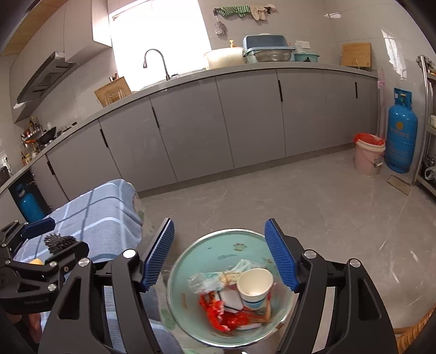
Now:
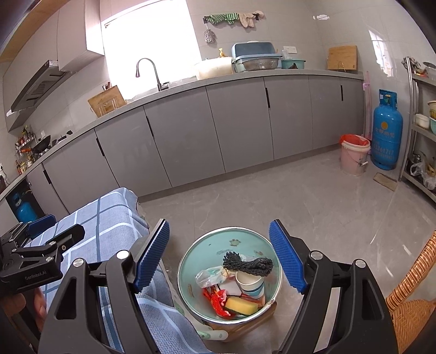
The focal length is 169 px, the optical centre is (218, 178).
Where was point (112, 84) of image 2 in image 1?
[119, 76]
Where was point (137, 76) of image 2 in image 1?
[144, 67]
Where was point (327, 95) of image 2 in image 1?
[341, 91]
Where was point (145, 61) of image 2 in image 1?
[153, 52]
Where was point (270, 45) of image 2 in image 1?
[282, 38]
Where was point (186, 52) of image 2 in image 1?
[196, 44]
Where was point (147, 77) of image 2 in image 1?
[155, 68]
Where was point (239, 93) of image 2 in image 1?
[250, 85]
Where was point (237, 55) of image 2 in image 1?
[248, 47]
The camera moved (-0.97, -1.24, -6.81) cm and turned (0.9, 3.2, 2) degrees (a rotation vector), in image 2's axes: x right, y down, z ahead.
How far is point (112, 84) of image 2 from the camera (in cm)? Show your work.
Match in image 1: (119, 76)
Lens distortion: too large to triangulate
Depth by eye ≈ 124.3 cm
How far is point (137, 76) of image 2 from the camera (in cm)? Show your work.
Match in image 1: (144, 67)
Lens distortion: too large to triangulate
Depth by eye ≈ 104.9 cm
